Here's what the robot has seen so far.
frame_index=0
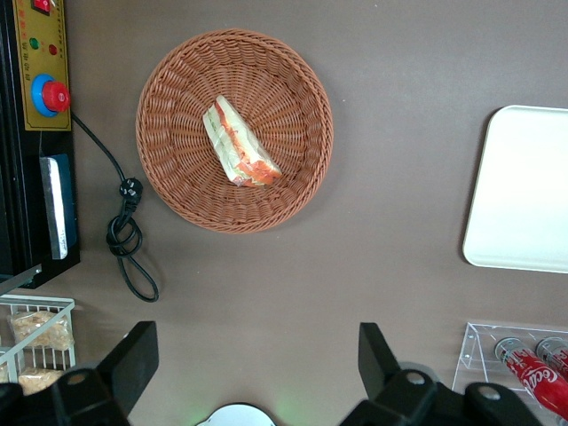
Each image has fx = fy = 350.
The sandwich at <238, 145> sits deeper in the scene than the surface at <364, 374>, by 32.4 cm.
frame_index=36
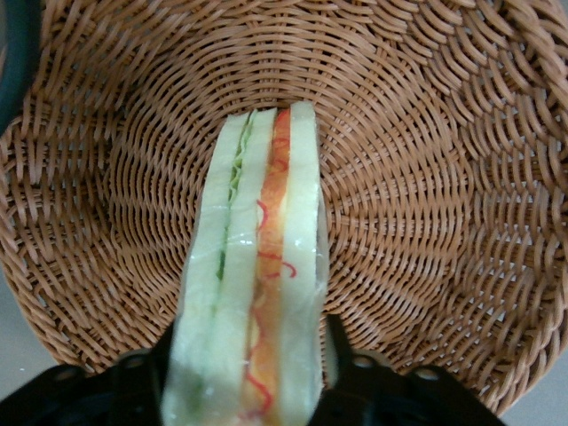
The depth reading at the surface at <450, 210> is 18.9 cm.
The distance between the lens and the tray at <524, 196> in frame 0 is 56.1 cm.
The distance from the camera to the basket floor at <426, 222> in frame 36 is 19.1 cm.
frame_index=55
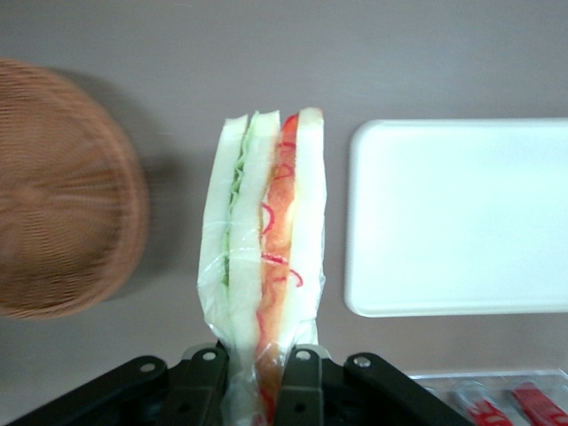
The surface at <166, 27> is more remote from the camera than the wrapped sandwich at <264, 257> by 24.7 cm.
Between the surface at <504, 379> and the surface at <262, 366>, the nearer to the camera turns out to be the surface at <262, 366>.
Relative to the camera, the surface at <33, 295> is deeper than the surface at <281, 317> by 30.1 cm.
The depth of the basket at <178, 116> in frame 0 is 54.5 cm.
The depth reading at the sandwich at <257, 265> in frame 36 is 12.8 cm.
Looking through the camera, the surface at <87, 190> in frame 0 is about 59.1 cm away.
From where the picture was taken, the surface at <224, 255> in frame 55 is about 13.7 cm away.
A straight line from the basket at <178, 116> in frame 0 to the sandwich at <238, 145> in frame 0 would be 15.0 cm long.
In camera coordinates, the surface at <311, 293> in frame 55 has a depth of 13.1 cm.
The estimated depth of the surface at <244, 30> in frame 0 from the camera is 47.4 cm.
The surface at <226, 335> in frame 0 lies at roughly 64.8 cm from the camera.
